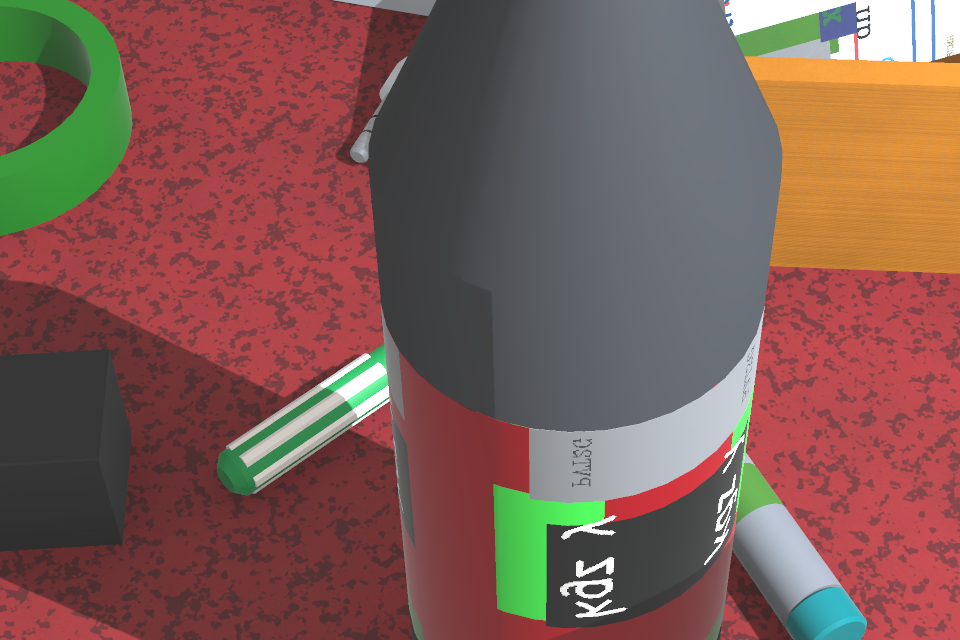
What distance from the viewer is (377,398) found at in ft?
1.76

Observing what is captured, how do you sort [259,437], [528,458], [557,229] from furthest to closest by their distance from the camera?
1. [259,437]
2. [528,458]
3. [557,229]

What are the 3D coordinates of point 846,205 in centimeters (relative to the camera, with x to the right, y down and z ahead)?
(10.8, -3.4, 55.9)

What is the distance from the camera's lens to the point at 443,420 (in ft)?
1.19

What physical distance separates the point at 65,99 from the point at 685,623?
322 millimetres

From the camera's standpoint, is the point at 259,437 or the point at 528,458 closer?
the point at 528,458

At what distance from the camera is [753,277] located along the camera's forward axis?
344 millimetres

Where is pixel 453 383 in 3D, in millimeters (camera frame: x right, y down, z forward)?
(-5, 12, 352)

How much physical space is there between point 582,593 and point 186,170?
274mm

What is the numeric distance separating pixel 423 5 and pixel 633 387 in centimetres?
34.3

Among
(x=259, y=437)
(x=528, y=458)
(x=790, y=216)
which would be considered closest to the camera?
(x=528, y=458)

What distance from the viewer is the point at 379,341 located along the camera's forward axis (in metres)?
0.56

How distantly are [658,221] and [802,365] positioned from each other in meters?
0.24

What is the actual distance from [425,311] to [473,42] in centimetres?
5.5

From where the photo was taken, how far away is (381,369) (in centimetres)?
53.8

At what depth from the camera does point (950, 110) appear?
0.53 metres

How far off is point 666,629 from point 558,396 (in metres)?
0.09

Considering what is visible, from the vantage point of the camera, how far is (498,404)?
0.35m

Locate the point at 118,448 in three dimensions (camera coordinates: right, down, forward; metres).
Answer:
(-0.099, 0.035, 0.520)

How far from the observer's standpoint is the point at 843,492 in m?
0.52

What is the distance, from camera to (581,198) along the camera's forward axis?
0.32 m

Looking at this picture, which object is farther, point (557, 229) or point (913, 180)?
point (913, 180)
